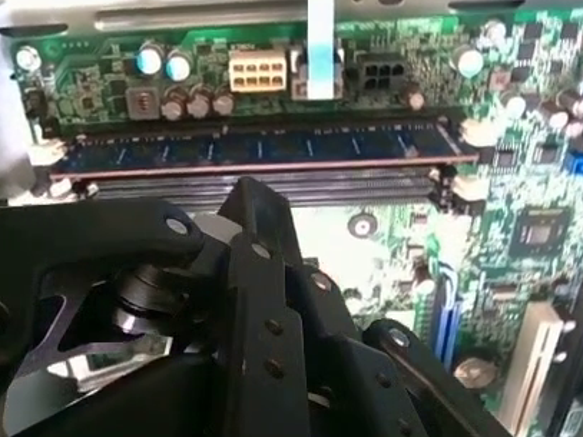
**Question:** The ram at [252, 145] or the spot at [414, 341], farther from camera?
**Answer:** the ram at [252, 145]

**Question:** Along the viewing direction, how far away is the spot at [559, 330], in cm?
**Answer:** 24.6 cm

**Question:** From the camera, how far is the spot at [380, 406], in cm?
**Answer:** 8.4 cm

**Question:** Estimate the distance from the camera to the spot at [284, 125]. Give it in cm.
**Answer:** 19.8 cm

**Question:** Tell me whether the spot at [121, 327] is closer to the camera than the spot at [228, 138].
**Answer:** yes

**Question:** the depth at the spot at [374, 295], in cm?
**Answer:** 25.0 cm

